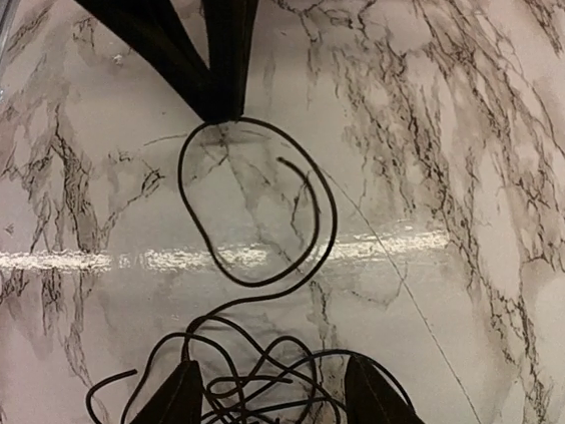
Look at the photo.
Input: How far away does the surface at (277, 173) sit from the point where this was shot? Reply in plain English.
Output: I'd say 155 millimetres.
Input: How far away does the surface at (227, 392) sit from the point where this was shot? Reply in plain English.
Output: I'd say 142 millimetres.
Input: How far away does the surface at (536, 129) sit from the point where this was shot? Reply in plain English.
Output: I'd say 157 millimetres.
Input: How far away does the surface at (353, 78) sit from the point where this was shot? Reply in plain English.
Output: I'd say 160 millimetres.
